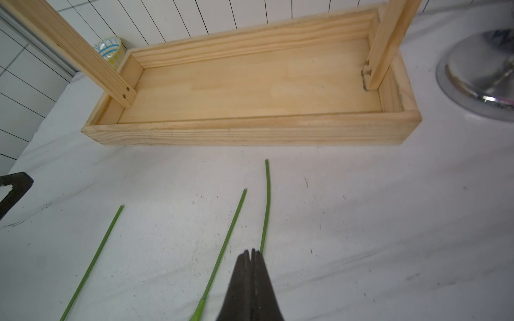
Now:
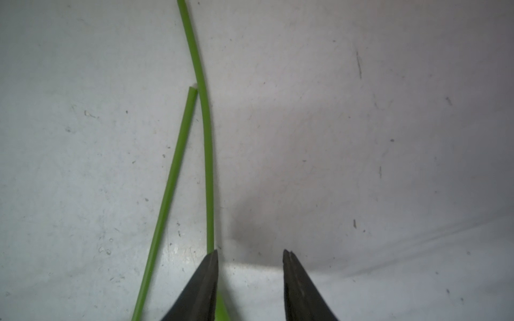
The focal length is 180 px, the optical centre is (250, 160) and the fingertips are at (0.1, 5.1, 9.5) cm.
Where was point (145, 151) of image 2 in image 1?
[221, 212]
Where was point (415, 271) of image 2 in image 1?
[344, 280]
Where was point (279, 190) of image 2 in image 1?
[276, 232]
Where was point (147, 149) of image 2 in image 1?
[222, 212]
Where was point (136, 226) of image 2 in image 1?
[211, 246]
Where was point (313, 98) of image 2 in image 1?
[289, 194]
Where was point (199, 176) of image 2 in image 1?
[242, 224]
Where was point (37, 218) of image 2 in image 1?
[169, 240]
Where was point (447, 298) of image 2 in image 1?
[364, 298]
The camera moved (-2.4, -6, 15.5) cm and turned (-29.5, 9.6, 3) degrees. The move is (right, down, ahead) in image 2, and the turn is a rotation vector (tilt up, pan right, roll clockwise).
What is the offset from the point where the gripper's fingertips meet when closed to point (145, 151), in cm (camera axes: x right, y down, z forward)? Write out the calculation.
In image 1: (221, 212)
Lens distortion: small
Without the rotation = (221, 212) rotated by (29.5, -9.6, -3) degrees = (189, 120)
Parallax in x = 189 - 145 = 44 px
Pixels from centre = 189 - 250 = -61 px
Depth = (focal length * move right - pixels from centre * move ahead) / parallax = (180 * (-2.4) - (-61) * 15.5) / 44 = (-432 - (-945.5)) / 44 = 513.5 / 44 = 11.7 cm
Right of the camera = (x - centre x) * depth / focal length = (145 - 250) * 11.7 / 180 = -6.8 cm
Down from the camera = (y - centre y) * depth / focal length = (151 - 160) * 11.7 / 180 = -0.6 cm
From the fingertips = (right, down, depth) - fingertips = (-6.8, -0.6, 11.7) - (0.1, 5.1, 9.5) = (-6.9, -5.7, 2.2) cm
Would the fingertips close on that exact spot? no
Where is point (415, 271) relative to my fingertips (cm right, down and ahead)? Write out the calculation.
In image 1: (344, 280)
Lens distortion: small
Without the rotation = (344, 280) rotated by (29.5, -9.6, -3) degrees = (299, 167)
Parallax in x = 299 - 415 = -116 px
Pixels from centre = 299 - 250 = 49 px
Depth = (focal length * move right - pixels from centre * move ahead) / parallax = (180 * (-2.4) - 49 * 15.5) / (-116) = (-432 - 759.5) / (-116) = -1191.5 / (-116) = 10.3 cm
Right of the camera: about 9.5 cm
Down from the camera: about 5.9 cm
From the fingertips = (right, down, depth) - fingertips = (9.5, 5.9, 10.3) - (0.1, 5.1, 9.5) = (9.4, 0.8, 0.8) cm
Would the fingertips close on that exact spot? no
